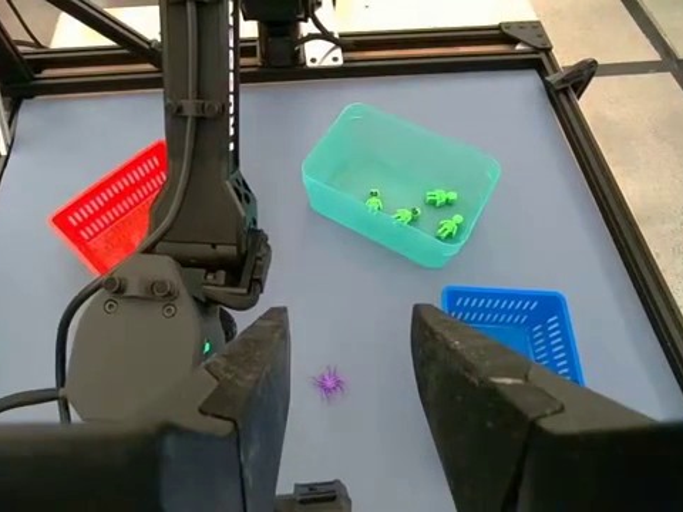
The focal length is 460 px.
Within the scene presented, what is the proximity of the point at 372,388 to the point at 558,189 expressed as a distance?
333mm

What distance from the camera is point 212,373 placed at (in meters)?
0.071

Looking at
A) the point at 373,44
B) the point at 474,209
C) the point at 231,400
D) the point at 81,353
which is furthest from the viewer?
the point at 373,44

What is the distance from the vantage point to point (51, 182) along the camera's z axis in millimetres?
539

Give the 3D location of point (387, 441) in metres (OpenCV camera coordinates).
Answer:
(0.041, 0.167, 0.423)

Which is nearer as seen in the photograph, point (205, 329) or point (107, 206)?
point (205, 329)

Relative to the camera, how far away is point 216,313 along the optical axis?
10.59 inches

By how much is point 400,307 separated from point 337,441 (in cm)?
14.6

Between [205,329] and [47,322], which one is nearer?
[205,329]

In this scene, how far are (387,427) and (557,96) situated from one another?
0.488m

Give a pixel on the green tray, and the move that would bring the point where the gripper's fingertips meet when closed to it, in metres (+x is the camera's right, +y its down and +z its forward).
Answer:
(406, 206), offset (0.072, -0.075, 0.438)

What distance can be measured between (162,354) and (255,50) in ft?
1.808

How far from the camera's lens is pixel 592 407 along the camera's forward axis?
6.4cm

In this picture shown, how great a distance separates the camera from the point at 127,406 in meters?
0.193

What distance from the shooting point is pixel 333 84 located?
0.646m

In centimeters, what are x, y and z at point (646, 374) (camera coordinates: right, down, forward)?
(29.3, 11.4, 46.8)

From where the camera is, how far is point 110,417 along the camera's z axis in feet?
0.628

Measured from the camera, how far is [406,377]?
452mm
